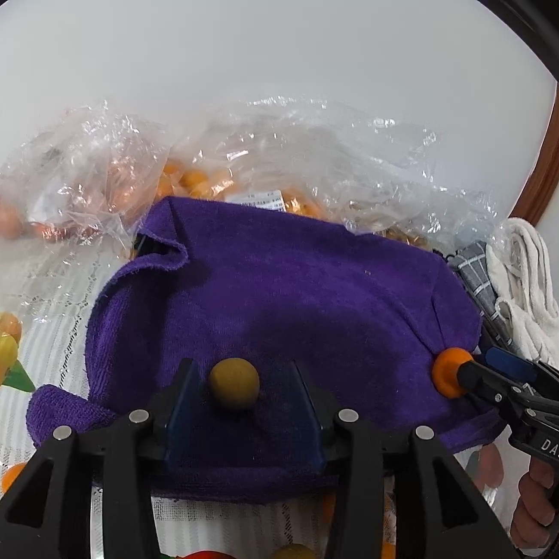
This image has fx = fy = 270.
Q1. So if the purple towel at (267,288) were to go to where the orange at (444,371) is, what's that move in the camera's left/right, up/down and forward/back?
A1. right 5.4 inches, down 2.5 inches and back 1.8 inches

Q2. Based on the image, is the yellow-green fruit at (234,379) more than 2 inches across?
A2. no

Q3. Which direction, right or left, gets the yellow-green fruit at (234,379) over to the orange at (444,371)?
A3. right

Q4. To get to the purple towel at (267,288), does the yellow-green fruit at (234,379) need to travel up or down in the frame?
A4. up

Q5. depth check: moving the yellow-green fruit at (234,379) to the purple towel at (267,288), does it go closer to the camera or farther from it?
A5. farther

